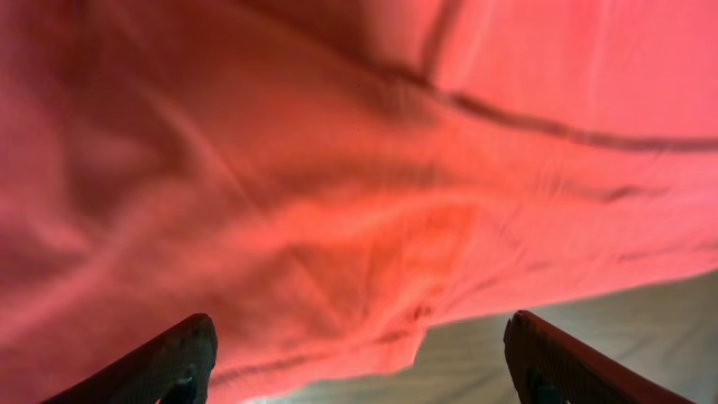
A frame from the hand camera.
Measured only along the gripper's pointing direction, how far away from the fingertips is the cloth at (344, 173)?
Approx. 83 mm.

